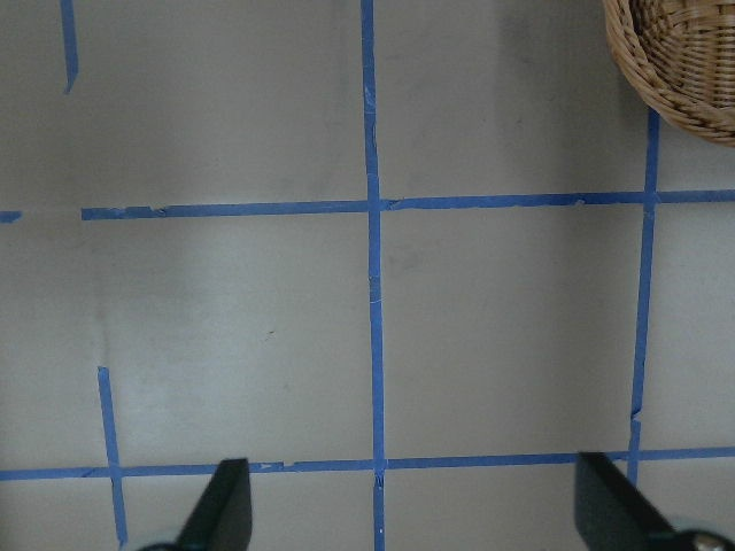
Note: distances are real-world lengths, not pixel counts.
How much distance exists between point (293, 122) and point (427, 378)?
0.825ft

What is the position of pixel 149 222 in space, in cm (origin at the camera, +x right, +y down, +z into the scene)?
(-18.8, -4.6, 45.6)

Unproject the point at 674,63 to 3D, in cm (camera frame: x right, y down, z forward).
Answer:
(24.3, -16.9, 42.4)

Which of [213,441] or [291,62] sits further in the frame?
[213,441]

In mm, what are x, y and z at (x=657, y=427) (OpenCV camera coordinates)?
(266, 141, 493)

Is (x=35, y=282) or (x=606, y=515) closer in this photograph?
(x=606, y=515)

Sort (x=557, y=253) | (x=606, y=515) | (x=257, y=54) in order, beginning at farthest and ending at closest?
(x=557, y=253)
(x=257, y=54)
(x=606, y=515)

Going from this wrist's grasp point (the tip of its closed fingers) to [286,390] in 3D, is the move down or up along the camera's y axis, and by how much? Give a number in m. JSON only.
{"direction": "down", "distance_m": 0.047}

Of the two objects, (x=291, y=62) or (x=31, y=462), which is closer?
(x=291, y=62)

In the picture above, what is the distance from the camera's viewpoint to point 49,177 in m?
0.448

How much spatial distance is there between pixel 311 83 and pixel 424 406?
29.8cm

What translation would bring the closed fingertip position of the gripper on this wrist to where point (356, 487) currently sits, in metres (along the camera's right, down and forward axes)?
(-0.024, 0.141, 0.340)

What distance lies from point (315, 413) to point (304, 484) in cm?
7.2

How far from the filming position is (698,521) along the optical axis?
1.677 ft

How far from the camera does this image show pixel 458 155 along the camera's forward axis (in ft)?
1.472

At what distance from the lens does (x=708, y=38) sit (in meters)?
0.421

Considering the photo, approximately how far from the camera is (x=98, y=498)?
1.640 feet

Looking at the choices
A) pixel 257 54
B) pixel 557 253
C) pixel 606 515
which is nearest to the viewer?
pixel 606 515

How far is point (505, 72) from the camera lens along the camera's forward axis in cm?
43.7

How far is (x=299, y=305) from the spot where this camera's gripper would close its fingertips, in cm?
32.0

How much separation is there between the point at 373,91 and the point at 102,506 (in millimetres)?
453

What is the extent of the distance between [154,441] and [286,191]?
26.0 cm

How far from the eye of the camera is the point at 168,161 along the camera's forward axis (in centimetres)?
44.7

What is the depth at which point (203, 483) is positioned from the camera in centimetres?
49.8

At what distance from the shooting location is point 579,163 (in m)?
0.451

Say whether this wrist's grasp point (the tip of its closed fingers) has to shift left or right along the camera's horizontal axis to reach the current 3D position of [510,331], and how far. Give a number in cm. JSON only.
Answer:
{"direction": "right", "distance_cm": 11.3}

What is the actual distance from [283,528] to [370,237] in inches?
11.41
